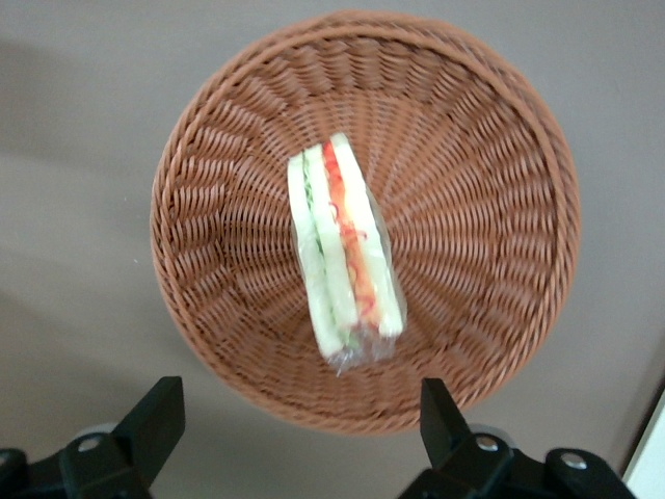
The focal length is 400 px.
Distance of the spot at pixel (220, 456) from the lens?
37.9 centimeters
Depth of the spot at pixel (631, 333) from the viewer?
33.9 centimeters
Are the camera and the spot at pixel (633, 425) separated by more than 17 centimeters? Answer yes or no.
yes
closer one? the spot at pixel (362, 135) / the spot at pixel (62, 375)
the spot at pixel (362, 135)
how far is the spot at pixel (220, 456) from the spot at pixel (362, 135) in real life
31.8 centimeters
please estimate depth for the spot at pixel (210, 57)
30.6 centimeters
